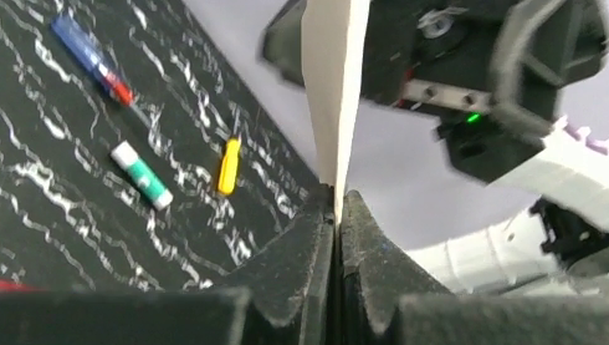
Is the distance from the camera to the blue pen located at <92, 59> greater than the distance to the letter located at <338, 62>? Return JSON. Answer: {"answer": true}
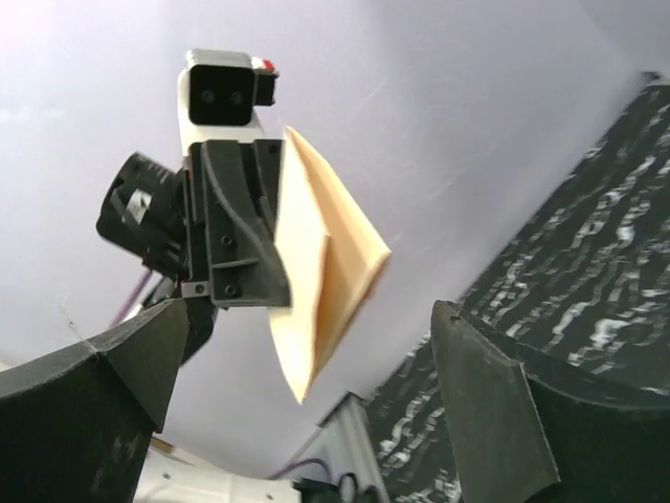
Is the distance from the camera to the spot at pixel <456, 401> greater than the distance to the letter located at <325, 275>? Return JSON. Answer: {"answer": false}
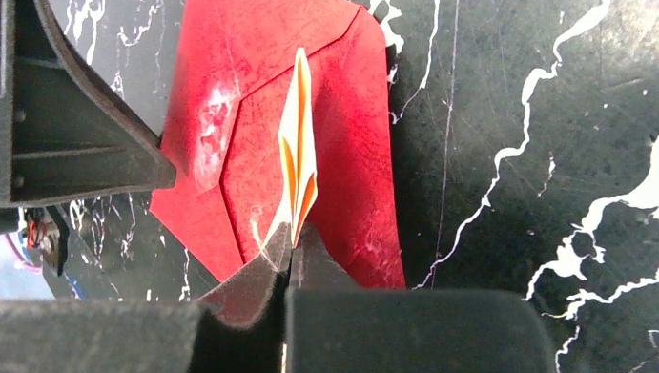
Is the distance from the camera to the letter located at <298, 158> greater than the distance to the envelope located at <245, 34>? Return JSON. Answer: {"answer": false}
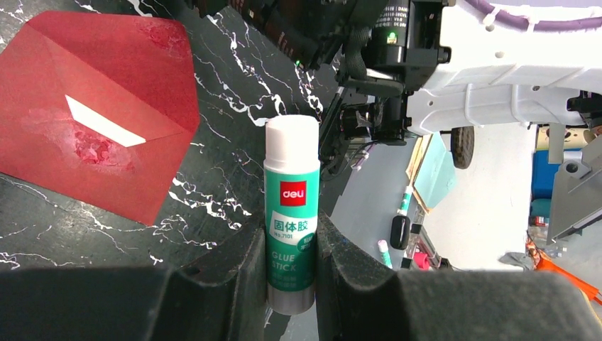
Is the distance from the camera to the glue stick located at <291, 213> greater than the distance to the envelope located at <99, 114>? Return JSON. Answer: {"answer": false}
